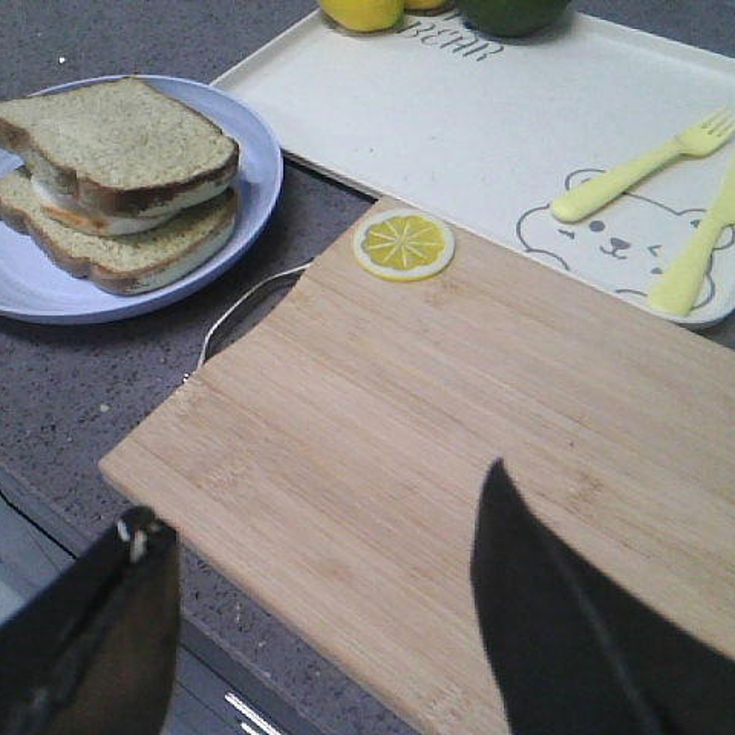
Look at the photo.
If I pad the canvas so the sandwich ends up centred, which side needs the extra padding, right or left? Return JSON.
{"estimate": "left"}
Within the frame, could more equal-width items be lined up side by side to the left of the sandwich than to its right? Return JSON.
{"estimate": "no"}
